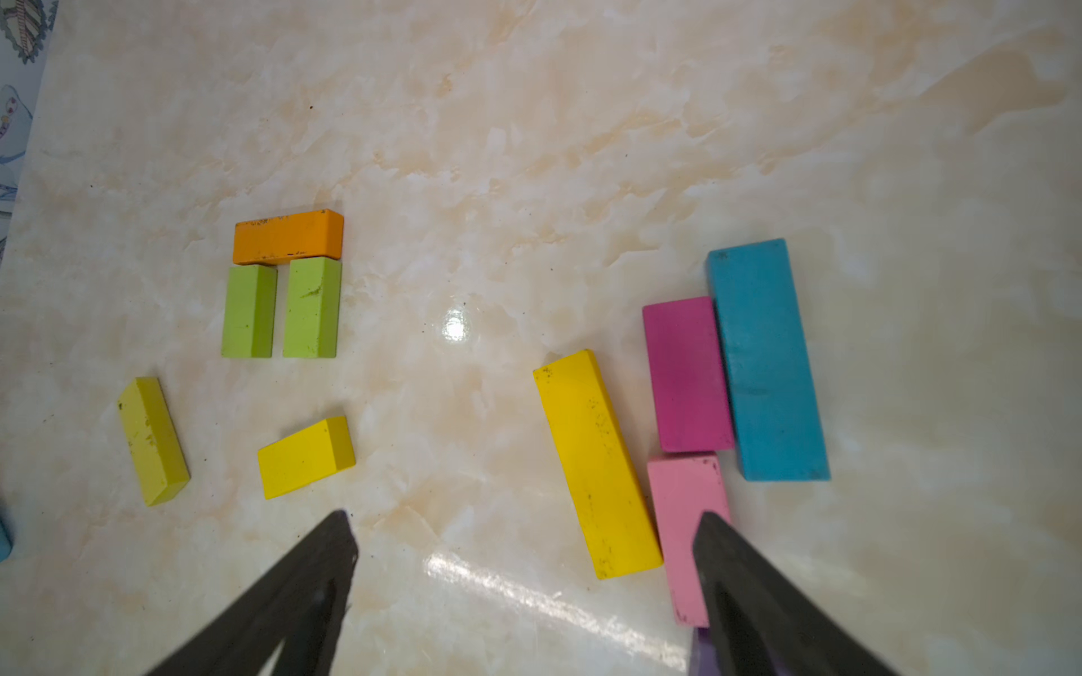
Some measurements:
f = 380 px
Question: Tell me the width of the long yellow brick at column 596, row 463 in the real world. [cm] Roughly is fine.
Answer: 3 centimetres

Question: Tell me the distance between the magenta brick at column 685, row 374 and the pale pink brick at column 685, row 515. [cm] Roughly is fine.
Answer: 5 centimetres

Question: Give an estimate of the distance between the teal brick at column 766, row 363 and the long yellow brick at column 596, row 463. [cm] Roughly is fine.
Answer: 8 centimetres

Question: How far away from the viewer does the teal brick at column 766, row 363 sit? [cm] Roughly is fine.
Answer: 15 centimetres

